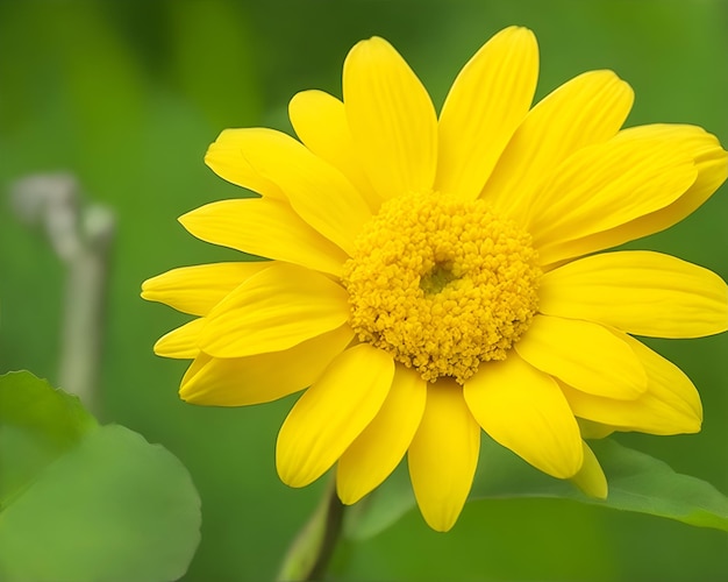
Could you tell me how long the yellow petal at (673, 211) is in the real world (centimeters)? 1.8
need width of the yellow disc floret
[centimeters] 1.7
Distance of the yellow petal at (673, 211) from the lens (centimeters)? 12.7
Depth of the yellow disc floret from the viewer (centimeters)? 12.9
